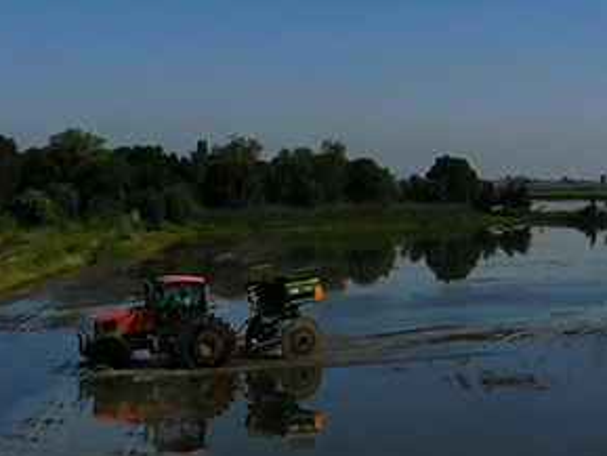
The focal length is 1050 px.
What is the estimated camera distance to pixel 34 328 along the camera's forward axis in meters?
29.0

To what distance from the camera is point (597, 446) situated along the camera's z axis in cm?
1577

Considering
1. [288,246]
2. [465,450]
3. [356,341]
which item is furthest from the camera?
[288,246]

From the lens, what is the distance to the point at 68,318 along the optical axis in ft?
102

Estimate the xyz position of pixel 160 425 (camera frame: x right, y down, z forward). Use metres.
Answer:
(-2.35, 3.27, 17.55)

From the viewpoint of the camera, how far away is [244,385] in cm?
2056

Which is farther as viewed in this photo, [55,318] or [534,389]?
[55,318]

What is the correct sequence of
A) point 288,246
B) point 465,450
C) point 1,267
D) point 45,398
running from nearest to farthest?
point 465,450, point 45,398, point 1,267, point 288,246

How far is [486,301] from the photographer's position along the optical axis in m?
35.0

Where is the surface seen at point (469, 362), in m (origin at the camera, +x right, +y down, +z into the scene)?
(3.71, 3.01, 23.24)

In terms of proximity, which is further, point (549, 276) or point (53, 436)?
point (549, 276)

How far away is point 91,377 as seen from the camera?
21.5 meters

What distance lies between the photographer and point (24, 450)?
16.1m

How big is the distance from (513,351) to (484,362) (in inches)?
66.0

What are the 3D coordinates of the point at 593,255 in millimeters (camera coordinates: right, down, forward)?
(16112, 1532, 57381)

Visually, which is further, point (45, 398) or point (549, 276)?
point (549, 276)

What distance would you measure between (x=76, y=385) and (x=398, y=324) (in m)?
11.0

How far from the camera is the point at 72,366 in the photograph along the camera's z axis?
22.9 meters

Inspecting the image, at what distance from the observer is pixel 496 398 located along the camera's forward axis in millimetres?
19448

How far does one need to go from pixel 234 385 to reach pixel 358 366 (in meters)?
3.28

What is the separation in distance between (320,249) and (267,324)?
41.4m

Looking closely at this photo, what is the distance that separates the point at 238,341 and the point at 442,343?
5278 mm

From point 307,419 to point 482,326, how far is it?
1191 cm
